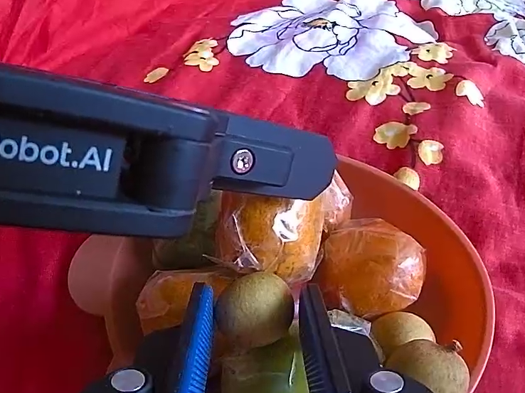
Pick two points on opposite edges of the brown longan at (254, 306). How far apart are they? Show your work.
Actual size ≈ 2.2 cm
Opposite edges: (250, 274), (259, 346)
Apparent size = √((259 − 250)² + (346 − 274)²) = 73 px
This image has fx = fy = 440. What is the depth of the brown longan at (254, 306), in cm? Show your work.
Distance = focal length × actual size ÷ apparent size = 440 × 2.2 ÷ 73 = 13.3 cm
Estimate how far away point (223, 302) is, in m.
0.13
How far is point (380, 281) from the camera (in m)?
0.14
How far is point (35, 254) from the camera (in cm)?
19.1
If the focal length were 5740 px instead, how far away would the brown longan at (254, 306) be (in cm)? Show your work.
Distance = focal length × actual size ÷ apparent size = 5740 × 2.2 ÷ 73 = 173.0 cm
